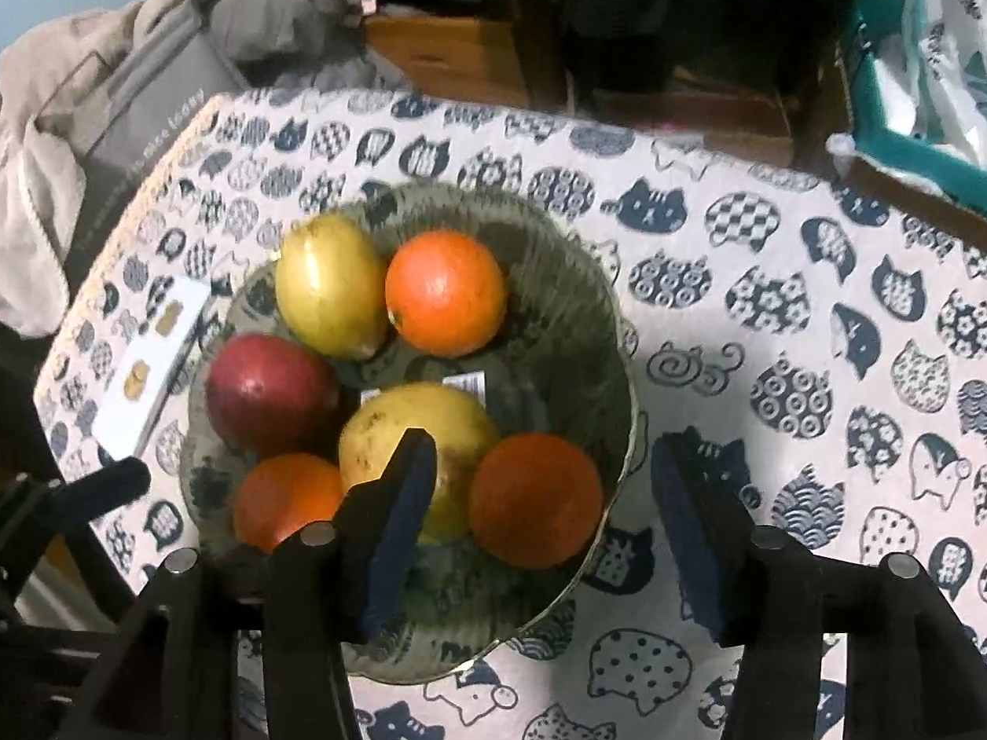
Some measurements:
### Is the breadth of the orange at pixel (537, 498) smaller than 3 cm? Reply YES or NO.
NO

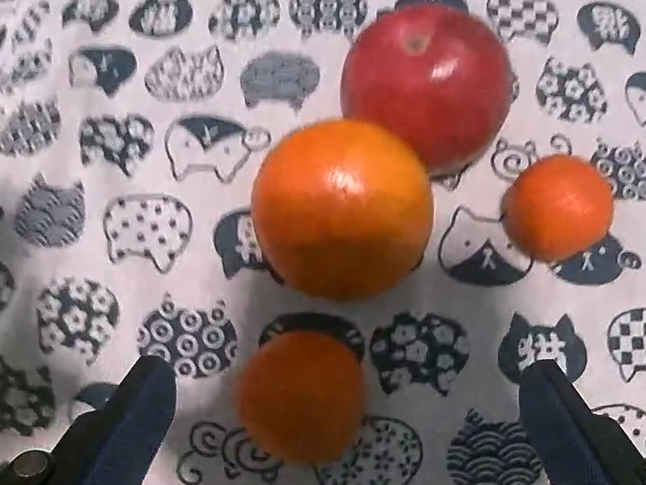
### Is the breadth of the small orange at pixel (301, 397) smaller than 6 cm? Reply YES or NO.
YES

